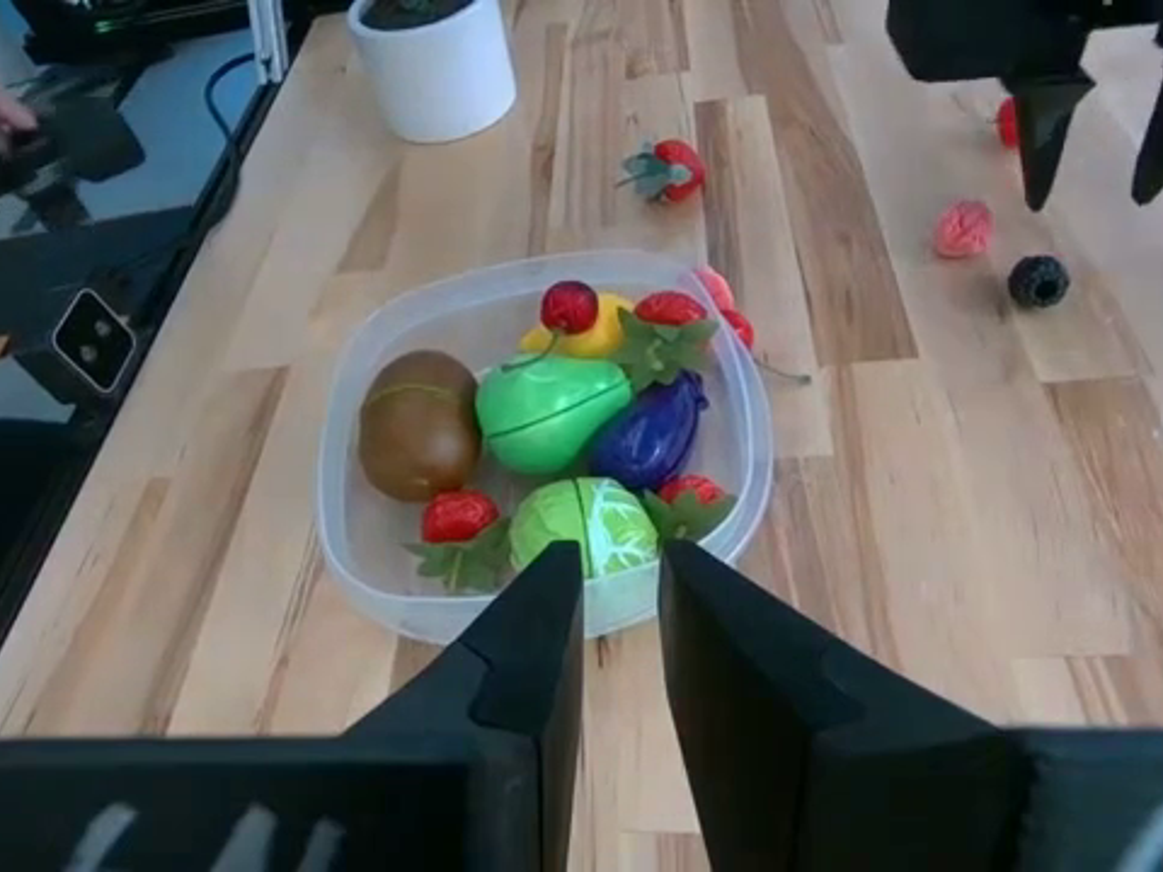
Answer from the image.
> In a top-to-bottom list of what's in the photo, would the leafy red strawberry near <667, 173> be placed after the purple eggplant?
No.
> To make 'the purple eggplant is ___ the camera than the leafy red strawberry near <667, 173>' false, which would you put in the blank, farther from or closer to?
Farther from.
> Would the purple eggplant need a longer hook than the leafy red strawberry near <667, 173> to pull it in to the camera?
No.
